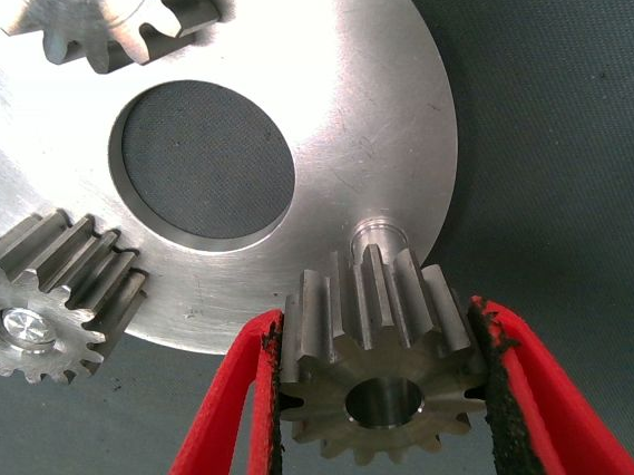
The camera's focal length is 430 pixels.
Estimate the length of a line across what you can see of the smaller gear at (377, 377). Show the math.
Real size ≈ 4.1 cm
Endpoints: (326, 277), (413, 446)
Size in the image = √((413 - 326)² + (446 - 277)²) = 190 px
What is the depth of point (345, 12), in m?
0.099
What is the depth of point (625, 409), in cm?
16.7
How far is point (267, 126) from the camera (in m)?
0.116
